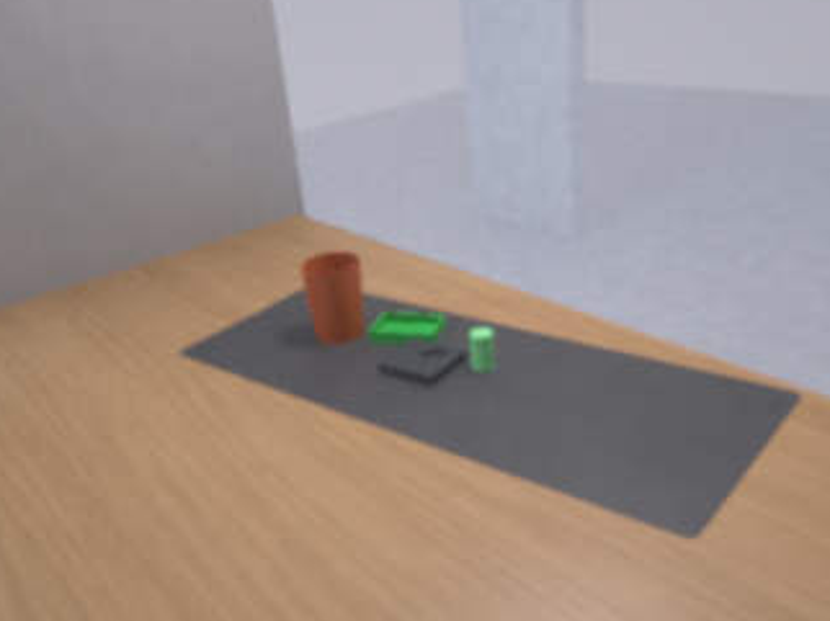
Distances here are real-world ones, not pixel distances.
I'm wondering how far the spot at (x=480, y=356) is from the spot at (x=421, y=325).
151 millimeters
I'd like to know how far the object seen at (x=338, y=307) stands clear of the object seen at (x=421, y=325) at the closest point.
16 millimeters
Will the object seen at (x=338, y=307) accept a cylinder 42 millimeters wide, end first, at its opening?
yes
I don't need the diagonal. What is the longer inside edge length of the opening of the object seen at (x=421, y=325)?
79 millimeters
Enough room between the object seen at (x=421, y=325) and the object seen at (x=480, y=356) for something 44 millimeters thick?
yes
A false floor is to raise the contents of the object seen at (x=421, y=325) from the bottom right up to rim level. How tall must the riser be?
13 millimeters
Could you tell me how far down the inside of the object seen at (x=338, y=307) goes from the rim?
99 millimeters
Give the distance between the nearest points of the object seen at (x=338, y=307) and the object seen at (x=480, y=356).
169 millimeters
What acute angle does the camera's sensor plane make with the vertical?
24 deg
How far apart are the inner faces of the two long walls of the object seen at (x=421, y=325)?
53 millimeters
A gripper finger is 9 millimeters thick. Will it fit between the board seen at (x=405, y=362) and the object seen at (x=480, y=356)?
yes
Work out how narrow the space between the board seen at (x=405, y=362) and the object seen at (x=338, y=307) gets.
82 millimeters
